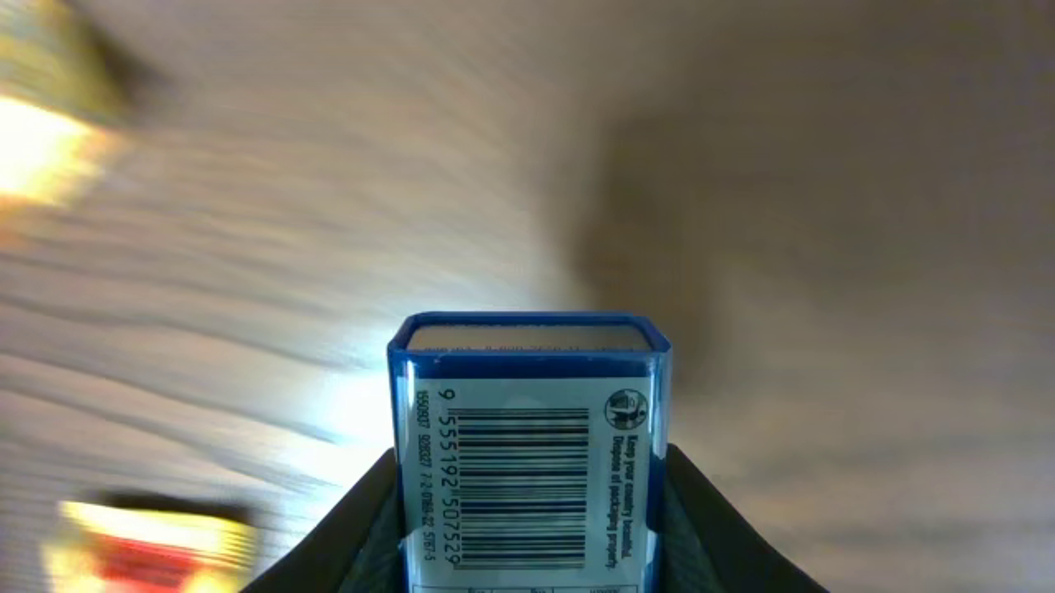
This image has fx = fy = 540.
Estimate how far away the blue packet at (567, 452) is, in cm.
7.3
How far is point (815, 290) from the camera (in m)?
0.145
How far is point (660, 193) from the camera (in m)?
0.147
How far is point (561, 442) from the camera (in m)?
0.071
